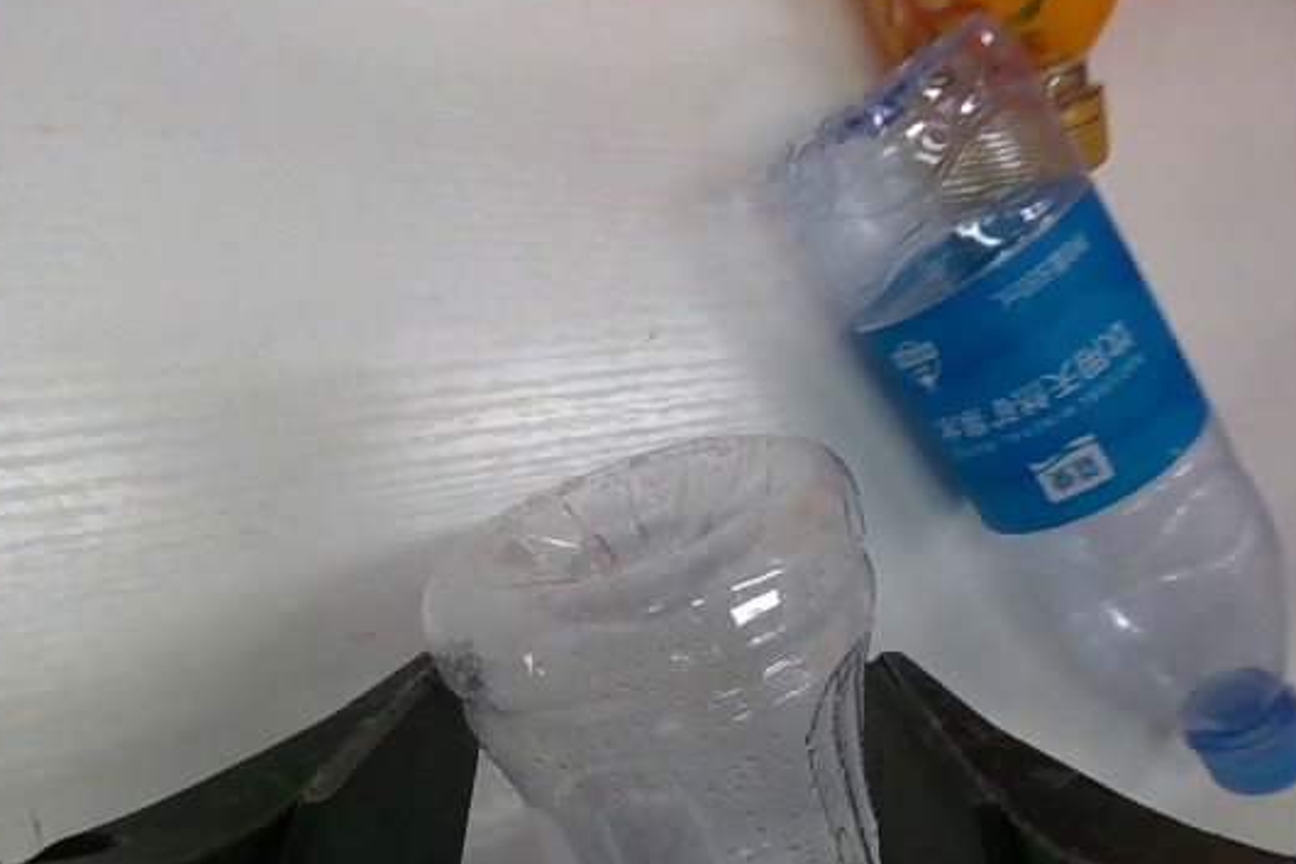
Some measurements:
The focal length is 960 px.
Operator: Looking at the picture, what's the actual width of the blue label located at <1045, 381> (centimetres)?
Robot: About 5.8 centimetres.
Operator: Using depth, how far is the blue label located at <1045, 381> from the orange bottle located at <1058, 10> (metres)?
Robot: Best guess: 0.089 metres.
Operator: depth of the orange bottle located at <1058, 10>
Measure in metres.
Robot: 0.220 metres from the camera.
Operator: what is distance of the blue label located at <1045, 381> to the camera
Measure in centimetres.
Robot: Maybe 21.1 centimetres.
